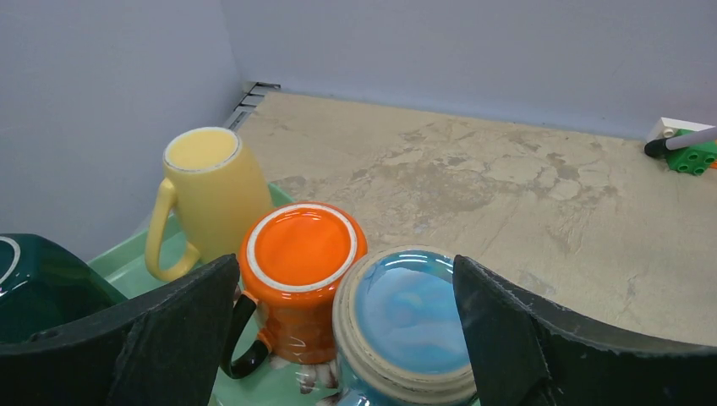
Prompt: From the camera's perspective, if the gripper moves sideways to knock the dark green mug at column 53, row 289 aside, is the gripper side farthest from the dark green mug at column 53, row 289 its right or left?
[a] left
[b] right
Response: b

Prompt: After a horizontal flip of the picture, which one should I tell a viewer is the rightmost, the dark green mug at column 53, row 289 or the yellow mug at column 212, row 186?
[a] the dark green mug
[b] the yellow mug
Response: a

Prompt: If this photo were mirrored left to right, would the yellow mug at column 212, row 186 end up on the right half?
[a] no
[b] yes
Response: b

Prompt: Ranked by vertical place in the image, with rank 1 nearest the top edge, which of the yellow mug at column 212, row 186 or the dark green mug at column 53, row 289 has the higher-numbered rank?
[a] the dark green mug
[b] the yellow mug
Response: a

